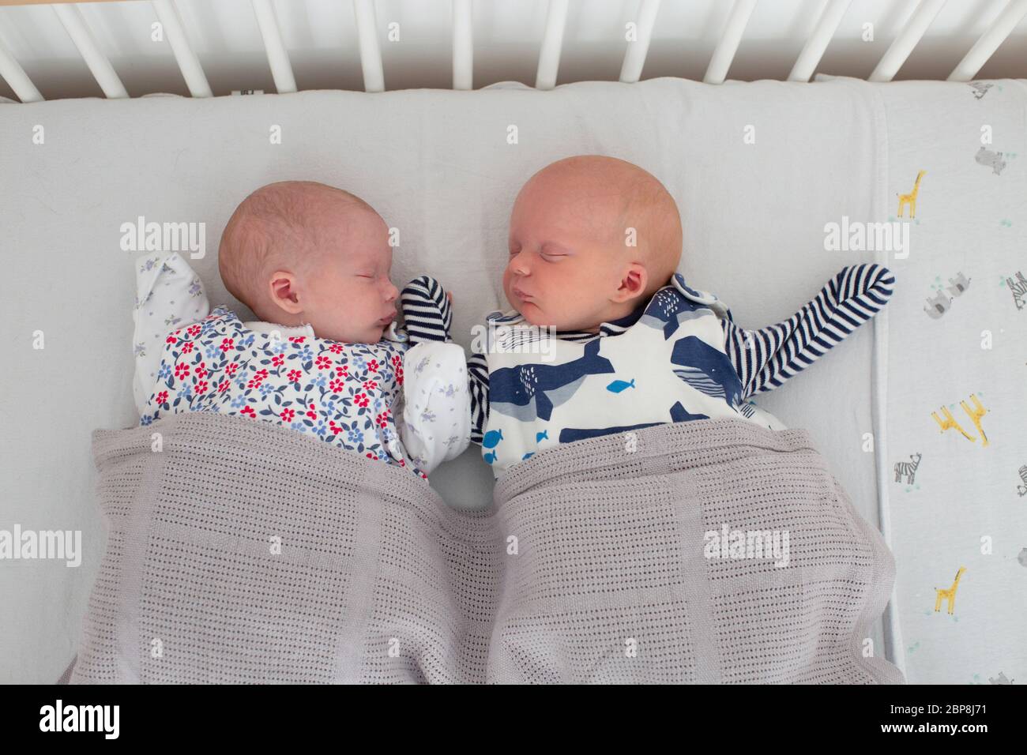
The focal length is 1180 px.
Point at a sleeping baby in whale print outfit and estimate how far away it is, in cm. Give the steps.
Position in the image: (627, 321)
Edges: (483, 328), (886, 300)
Apparent size = √((886 - 483)² + (328 - 300)²) = 404 px
Physical size ≈ 27.1 cm
Depth = focal length · physical size / apparent size = 1180 · 27.1 / 404 = 79.2 cm
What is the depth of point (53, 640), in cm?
78.1
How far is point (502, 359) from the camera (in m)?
0.80
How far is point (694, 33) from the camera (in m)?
0.90
